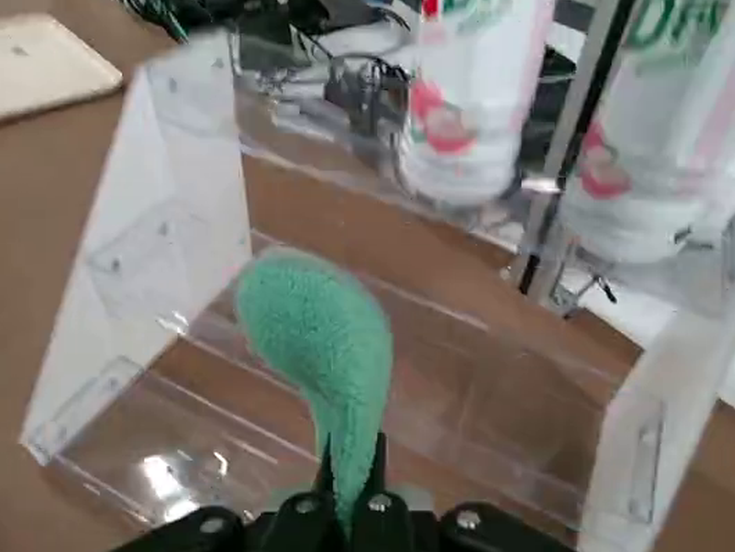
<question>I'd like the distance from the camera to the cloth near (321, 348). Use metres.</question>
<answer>~0.145 metres.</answer>
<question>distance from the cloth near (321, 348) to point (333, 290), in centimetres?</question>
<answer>~1.6 centimetres.</answer>
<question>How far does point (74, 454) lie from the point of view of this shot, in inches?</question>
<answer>~14.6 inches.</answer>
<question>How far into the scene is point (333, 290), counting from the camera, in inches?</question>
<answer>~5.9 inches.</answer>
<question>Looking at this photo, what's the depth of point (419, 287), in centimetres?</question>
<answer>~50.2 centimetres.</answer>
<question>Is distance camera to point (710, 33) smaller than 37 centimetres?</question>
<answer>Yes.</answer>
